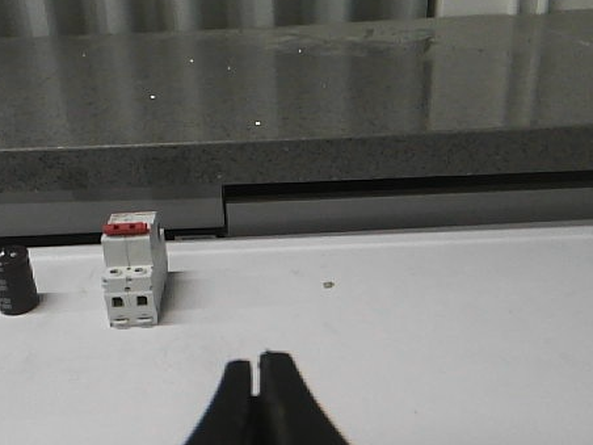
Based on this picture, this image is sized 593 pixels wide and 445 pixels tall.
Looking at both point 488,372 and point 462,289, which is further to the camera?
point 462,289

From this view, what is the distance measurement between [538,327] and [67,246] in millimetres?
405

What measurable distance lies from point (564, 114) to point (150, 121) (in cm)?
37.4

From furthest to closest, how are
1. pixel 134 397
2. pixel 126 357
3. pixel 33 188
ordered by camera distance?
pixel 33 188 > pixel 126 357 > pixel 134 397

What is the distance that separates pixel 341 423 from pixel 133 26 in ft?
2.945

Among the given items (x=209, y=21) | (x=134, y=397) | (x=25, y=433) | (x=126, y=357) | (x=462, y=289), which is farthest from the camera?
(x=209, y=21)

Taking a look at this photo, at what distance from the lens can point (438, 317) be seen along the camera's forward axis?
479 mm

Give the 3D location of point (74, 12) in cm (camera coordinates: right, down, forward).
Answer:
(-37.8, -35.7, 108.6)

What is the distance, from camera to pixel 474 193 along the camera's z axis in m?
0.599

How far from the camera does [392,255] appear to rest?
0.563m

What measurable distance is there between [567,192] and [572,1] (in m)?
0.661

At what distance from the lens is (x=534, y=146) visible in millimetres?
567

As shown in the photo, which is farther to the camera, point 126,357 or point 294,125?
point 294,125

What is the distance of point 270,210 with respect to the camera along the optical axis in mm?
593

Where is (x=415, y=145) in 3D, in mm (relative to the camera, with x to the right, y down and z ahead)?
(100, -66, 558)

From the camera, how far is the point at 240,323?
47.3cm

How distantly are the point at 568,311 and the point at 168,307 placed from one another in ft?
0.968

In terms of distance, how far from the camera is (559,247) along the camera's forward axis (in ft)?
1.871

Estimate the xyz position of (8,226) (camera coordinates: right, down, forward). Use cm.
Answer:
(-26.0, 0.4, 56.9)

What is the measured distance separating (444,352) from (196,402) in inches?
6.60

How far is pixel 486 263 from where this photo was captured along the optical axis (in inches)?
21.63

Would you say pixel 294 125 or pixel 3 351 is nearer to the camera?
pixel 3 351

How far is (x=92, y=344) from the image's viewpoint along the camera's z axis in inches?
17.76
